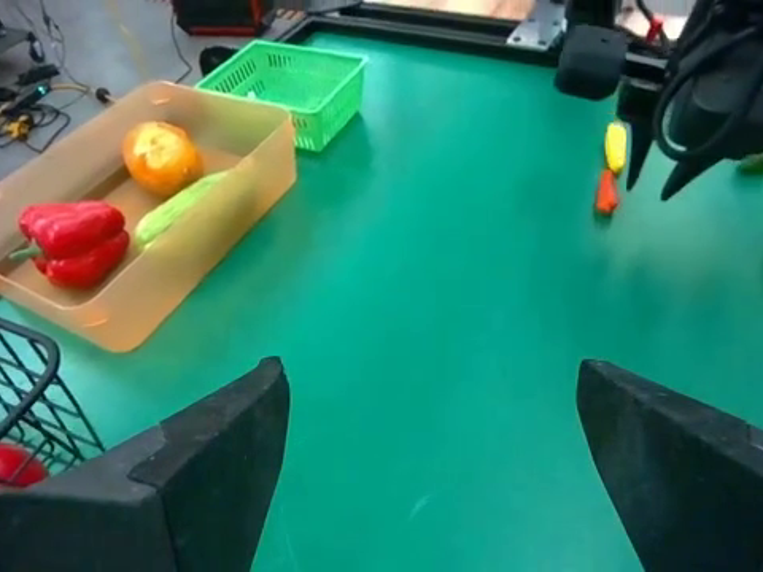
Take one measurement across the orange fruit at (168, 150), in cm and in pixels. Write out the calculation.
Physical size ≈ 6.5 cm
Opposite edges: (130, 176), (190, 137)
Size in the image = √((190 − 130)² + (176 − 137)²) = 72 px
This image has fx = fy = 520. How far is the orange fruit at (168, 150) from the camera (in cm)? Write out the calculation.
Distance from the camera = focal length × physical size ÷ size in the image = 520 × 6.5 ÷ 72 = 46.9 cm
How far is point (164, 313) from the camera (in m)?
0.40
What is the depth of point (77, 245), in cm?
39.9
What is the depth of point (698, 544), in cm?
7.1
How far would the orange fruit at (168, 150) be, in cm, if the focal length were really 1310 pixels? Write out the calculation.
Distance from the camera = focal length × physical size ÷ size in the image = 1310 × 6.5 ÷ 72 = 118.3 cm
